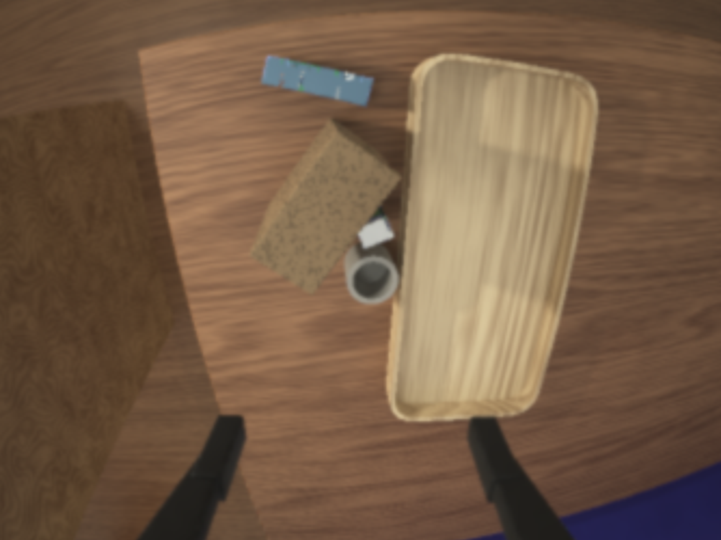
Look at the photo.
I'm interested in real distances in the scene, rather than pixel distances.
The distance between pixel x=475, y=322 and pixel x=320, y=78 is 0.248 metres.
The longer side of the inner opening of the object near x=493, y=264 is 0.309 metres.
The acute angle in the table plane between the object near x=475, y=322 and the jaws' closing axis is 88°.
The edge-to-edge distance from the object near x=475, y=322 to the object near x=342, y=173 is 0.023 metres.
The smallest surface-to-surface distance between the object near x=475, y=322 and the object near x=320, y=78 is 0.032 metres.
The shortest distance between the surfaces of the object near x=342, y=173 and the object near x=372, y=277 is 0.032 metres.
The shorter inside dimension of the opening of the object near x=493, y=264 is 0.141 metres.
